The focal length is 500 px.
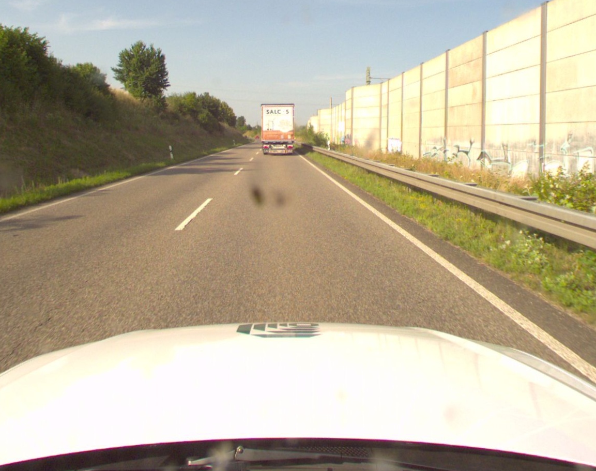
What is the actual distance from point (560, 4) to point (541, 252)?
12639 millimetres

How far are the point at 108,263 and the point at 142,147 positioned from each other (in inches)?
1222

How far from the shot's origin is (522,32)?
17.9 m

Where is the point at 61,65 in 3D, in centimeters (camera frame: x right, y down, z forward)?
(-1551, -1080, 3041)

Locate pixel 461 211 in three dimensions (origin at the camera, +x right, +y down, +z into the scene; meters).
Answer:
(2.92, -0.47, 9.33)

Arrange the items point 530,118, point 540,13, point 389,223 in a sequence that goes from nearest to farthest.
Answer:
point 389,223 → point 540,13 → point 530,118

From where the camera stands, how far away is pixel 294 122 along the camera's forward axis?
37.7m

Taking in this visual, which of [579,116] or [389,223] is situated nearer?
[389,223]

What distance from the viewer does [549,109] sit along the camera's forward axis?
16.6 m

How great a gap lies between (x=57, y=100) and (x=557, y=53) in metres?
25.8

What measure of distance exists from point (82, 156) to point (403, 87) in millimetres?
22948

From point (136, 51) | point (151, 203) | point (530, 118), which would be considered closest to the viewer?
point (151, 203)

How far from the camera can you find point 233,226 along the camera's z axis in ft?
28.9

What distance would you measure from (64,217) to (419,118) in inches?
1042

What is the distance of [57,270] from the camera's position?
19.5ft

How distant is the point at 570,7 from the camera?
1488 centimetres

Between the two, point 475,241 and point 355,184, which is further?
point 355,184

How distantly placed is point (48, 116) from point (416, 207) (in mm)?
21444

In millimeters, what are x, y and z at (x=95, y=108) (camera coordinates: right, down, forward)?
(-13603, -8295, 31882)

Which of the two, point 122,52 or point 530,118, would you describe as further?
point 122,52

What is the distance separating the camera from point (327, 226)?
8.66 metres

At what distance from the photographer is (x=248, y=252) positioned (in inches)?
272

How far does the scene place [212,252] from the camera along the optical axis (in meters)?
6.82
